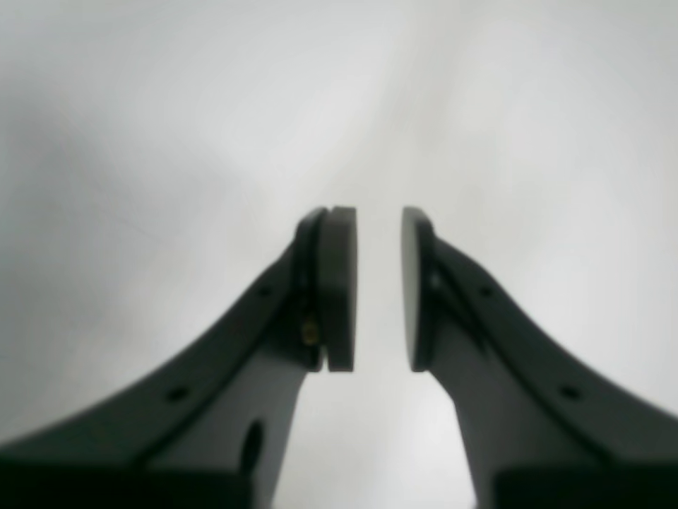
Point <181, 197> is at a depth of twenty-four centimetres.
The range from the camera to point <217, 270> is twenty-four centimetres.
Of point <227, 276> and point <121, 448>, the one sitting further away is point <227, 276>.
